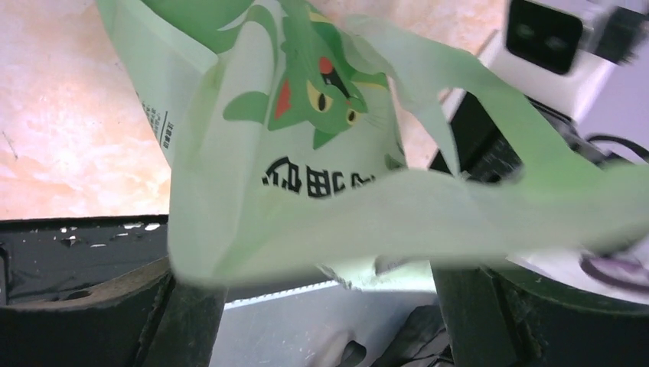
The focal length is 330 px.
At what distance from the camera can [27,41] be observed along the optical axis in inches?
7.93

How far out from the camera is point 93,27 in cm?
21.5

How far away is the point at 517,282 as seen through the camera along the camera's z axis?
0.257ft

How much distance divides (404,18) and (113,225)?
347 mm

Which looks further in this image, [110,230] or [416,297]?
[416,297]

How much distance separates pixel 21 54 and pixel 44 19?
2.6cm

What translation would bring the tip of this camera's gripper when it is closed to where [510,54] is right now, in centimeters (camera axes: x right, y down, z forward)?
(10.1, -9.1, 3.3)

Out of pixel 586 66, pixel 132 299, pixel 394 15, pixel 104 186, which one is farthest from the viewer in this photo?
pixel 394 15

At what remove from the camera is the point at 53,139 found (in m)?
0.232

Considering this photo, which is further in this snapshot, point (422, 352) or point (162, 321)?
point (422, 352)

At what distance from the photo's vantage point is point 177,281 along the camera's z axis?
0.297ft

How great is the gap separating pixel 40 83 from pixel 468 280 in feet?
0.902

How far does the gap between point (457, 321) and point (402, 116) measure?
339 mm

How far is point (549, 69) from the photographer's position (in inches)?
6.78

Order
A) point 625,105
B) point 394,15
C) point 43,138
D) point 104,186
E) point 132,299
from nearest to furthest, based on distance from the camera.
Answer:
1. point 132,299
2. point 43,138
3. point 104,186
4. point 394,15
5. point 625,105

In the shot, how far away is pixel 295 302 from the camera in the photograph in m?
0.473

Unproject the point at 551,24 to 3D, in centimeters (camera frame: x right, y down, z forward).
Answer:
(10.6, -7.6, 15.6)

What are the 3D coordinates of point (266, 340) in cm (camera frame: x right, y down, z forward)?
(-9.2, 22.8, 47.7)

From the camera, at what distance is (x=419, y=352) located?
0.675 m

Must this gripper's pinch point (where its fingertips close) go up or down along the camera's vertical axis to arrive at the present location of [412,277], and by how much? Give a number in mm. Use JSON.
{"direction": "down", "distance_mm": 37}

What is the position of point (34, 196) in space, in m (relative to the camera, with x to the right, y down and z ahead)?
(-0.218, 0.010, 0.242)

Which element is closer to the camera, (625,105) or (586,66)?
(586,66)

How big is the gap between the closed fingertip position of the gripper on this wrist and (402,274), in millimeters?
70

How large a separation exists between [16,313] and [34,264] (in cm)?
29.3

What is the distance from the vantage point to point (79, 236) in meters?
0.271

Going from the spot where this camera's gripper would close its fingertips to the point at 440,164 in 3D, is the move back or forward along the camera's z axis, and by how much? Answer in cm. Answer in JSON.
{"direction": "forward", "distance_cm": 4.2}

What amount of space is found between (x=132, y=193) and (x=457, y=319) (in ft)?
0.897
